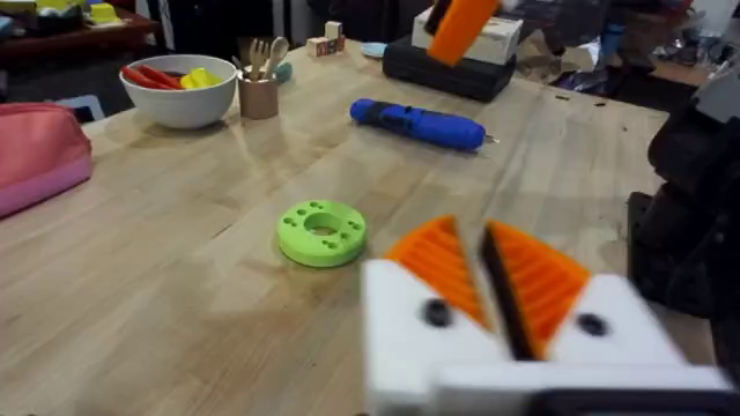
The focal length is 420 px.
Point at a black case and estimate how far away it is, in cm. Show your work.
Position in the image: (474, 80)
Edge pixels: (384, 57), (509, 80)
Size in the image = sqrt((509 - 384)^2 + (80 - 57)^2) = 127 px
Actual size ≈ 24.7 cm
Distance = focal length * actual size / size in the image = 420 * 24.7 / 127 = 81.7 cm
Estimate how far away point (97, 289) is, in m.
0.358
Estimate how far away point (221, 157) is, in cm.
54.7
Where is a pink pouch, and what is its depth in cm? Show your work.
Position in the image: (44, 142)
Edge pixels: (45, 103), (45, 198)
Size in the image = 198 - 103 = 95 px
Actual size ≈ 10.5 cm
Distance = focal length * actual size / size in the image = 420 * 10.5 / 95 = 46.4 cm
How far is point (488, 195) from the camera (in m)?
0.527
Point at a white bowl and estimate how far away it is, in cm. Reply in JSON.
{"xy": [183, 109], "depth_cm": 55.2}
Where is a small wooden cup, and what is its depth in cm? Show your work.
Position in the image: (258, 91)
Edge pixels: (257, 81), (259, 118)
Size in the image = sqrt((259 - 257)^2 + (118 - 81)^2) = 37 px
Actual size ≈ 5.5 cm
Distance = focal length * actual size / size in the image = 420 * 5.5 / 37 = 62.4 cm
